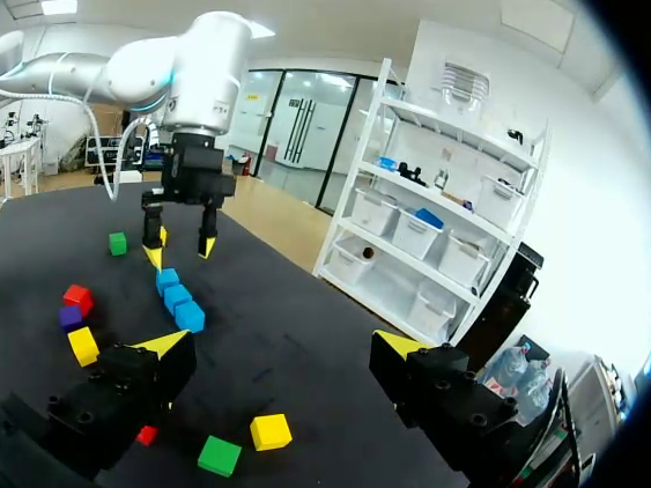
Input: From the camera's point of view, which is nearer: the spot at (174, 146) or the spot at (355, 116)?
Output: The spot at (174, 146).
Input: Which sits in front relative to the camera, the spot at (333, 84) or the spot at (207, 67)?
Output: The spot at (207, 67).
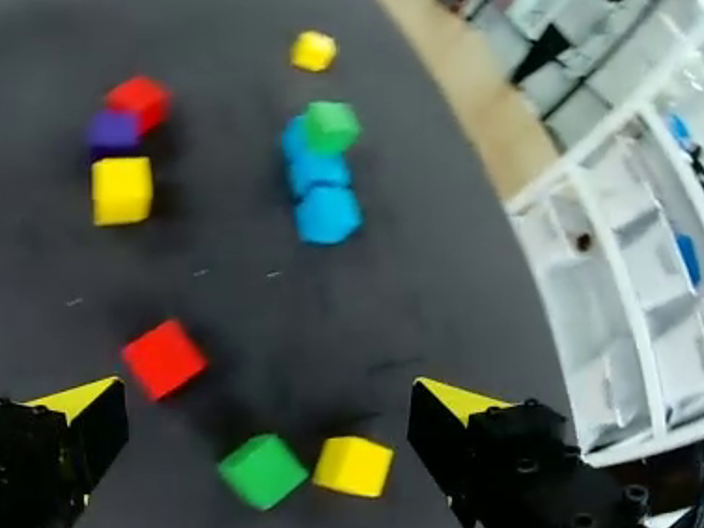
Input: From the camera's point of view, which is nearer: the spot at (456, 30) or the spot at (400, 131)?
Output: The spot at (400, 131).
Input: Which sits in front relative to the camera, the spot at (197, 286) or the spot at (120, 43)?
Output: The spot at (197, 286).
